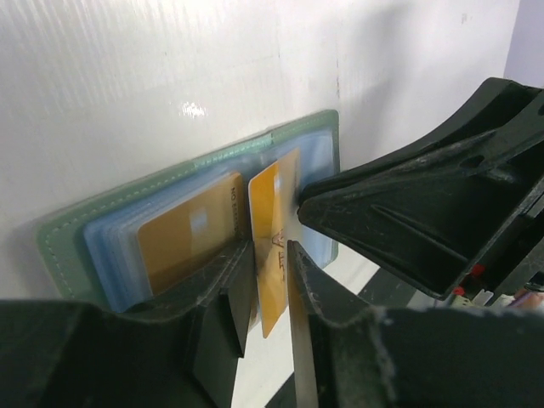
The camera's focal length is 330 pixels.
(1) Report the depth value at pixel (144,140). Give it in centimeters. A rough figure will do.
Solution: 12 cm
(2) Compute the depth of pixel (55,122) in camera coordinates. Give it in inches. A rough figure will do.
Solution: 4 in
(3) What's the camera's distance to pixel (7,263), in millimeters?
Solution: 96 mm
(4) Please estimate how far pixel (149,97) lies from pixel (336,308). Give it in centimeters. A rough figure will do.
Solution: 9 cm
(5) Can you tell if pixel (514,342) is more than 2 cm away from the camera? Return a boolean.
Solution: true
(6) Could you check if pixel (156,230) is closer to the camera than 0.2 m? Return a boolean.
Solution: true
